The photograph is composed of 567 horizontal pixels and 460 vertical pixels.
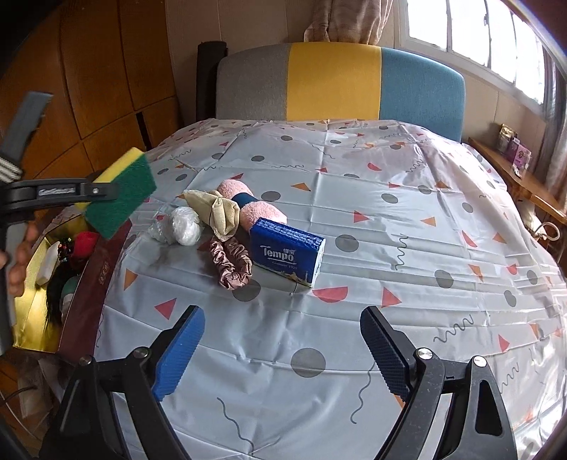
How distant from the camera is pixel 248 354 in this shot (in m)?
0.177

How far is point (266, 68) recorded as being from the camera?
0.699 m

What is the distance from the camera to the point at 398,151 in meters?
0.436

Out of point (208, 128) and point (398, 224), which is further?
point (208, 128)

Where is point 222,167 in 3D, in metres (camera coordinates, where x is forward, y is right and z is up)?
(0.427, -0.126, 0.168)

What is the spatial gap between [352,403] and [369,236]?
0.204 m

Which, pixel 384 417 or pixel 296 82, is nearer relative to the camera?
pixel 384 417

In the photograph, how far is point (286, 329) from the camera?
0.194 meters

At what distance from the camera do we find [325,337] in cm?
18.6

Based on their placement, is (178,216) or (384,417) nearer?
(384,417)

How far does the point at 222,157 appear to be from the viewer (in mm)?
474

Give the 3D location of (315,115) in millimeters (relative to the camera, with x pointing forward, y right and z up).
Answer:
(760, 135, 536)

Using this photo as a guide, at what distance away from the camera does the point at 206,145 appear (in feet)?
1.732

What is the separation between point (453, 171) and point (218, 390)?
0.553 meters

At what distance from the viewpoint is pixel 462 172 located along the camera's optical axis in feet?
1.089

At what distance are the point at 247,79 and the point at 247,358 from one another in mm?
1030

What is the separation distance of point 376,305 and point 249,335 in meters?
0.131

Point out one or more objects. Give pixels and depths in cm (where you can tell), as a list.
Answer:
- folded beige cloth [216,211]: 24.4 cm
- blue Tempo tissue pack [289,255]: 20.8 cm
- crumpled clear plastic bag [181,223]
- brown satin scrunchie [230,265]: 23.1 cm
- patterned tablecloth [390,248]: 25.7 cm
- dark band [242,200]
